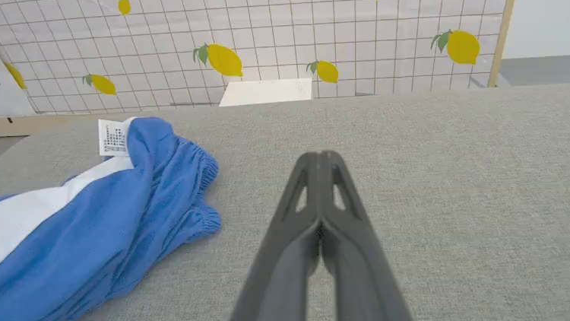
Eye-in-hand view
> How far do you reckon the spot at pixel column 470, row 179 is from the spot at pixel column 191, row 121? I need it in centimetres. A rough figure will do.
29
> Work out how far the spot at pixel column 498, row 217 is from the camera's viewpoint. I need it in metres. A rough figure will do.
0.26
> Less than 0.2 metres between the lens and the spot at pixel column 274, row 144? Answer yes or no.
No.
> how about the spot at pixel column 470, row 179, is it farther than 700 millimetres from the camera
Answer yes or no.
No.
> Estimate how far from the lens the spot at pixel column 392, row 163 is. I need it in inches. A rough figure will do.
13
